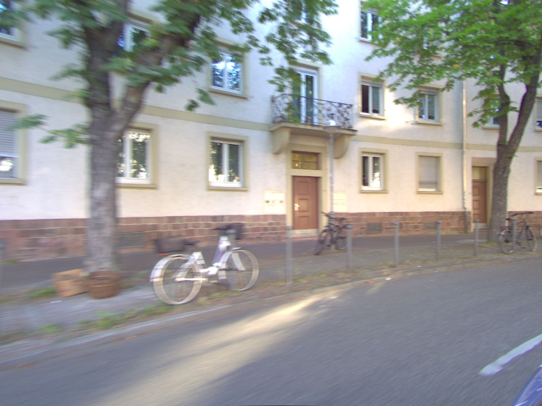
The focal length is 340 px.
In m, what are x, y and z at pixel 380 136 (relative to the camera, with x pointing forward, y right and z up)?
(13.89, 4.59, 2.69)

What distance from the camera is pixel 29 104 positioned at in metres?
7.94

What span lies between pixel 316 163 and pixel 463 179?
24.1 ft

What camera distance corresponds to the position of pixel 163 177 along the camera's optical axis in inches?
388

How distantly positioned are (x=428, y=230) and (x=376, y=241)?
14.3ft

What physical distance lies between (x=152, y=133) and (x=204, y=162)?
170 centimetres

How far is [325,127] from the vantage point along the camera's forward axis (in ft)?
32.5

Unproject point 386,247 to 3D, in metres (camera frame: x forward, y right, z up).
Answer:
(10.10, 3.48, -1.30)

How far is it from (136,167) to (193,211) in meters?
2.04

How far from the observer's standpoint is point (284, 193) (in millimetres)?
12033

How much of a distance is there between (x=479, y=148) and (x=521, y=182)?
279cm

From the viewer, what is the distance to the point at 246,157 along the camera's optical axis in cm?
1129

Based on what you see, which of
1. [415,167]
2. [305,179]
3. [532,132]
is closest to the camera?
[305,179]

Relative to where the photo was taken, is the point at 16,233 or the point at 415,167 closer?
the point at 16,233

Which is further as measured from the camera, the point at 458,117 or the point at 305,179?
the point at 458,117

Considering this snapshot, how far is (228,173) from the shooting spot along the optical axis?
1171 cm

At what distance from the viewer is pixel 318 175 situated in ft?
42.6

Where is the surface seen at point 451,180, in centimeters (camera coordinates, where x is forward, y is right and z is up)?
(1501, 821, 101)

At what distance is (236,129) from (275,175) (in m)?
2.05

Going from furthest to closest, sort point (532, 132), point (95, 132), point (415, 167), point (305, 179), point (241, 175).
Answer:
point (532, 132), point (415, 167), point (305, 179), point (241, 175), point (95, 132)

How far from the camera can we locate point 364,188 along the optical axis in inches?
530

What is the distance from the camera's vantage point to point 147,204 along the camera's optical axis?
31.5 ft

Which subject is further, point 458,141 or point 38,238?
point 458,141
